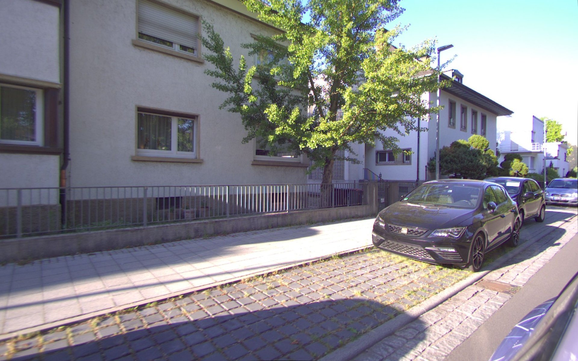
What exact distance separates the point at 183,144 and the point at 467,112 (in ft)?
77.9

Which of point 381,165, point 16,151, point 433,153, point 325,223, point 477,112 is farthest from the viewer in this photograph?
point 477,112

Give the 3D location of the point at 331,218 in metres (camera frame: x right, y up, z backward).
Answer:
(1.42, -1.22, -9.17)

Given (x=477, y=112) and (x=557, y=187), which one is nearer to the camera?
(x=557, y=187)

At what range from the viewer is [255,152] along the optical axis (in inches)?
528

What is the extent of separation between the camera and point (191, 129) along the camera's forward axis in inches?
391

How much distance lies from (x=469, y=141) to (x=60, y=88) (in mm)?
21601

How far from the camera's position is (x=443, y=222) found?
4805mm

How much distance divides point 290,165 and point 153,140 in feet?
17.1

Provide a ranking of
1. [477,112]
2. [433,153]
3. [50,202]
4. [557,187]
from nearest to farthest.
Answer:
[50,202], [557,187], [433,153], [477,112]

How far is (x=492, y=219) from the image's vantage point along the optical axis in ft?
17.2

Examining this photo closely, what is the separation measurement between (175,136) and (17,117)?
12.0 feet

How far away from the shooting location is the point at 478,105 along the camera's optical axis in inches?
1015

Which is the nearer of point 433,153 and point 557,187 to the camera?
point 557,187

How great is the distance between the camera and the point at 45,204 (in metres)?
6.40

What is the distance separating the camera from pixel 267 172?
37.2 ft

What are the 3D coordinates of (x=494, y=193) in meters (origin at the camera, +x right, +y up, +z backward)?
(4.06, -0.30, -5.79)

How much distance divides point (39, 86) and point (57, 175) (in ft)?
6.57

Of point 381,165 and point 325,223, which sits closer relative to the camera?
point 325,223

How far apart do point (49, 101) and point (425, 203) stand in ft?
26.5

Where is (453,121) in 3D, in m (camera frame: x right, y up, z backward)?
(12.94, 4.15, -22.95)

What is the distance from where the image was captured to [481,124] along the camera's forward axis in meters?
26.4

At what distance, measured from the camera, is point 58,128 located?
7.23m
